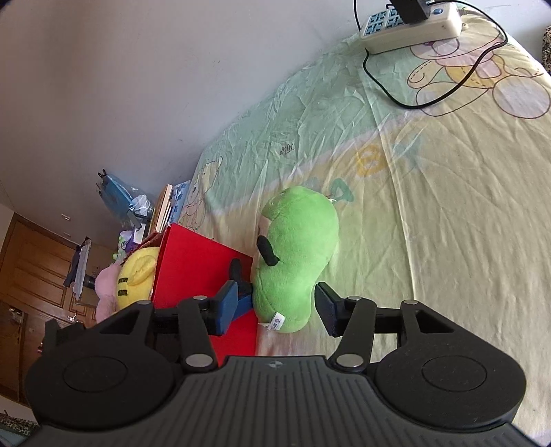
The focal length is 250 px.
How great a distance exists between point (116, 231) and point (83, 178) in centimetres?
61.1

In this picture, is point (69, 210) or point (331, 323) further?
point (69, 210)

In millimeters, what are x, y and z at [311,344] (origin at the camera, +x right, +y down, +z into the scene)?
(33, 114, 221)

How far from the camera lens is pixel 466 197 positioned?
0.539 ft

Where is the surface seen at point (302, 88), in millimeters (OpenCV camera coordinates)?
(49, -257, 440)

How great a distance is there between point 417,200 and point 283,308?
0.484 feet

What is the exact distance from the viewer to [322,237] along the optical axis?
211 millimetres

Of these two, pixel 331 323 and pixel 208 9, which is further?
pixel 208 9

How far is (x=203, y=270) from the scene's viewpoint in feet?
0.842

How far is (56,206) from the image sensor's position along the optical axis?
1.290m

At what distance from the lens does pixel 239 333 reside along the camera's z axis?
0.264 metres

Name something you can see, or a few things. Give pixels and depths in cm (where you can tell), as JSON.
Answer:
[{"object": "black cable", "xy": [407, 106]}, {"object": "white power strip", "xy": [411, 35], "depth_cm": 24.5}, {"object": "yellow plush", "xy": [137, 275], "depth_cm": 20.7}, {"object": "red box", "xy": [196, 264], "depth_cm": 25.3}, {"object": "blue bag", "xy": [116, 199], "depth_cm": 95.3}, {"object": "wooden door", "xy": [31, 275]}]

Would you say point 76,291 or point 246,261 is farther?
point 76,291

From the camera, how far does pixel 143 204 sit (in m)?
0.949

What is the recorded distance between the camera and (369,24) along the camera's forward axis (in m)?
0.303

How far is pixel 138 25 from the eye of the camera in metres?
0.380

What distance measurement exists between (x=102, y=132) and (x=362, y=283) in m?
0.909

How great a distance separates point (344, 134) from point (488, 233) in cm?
21.4
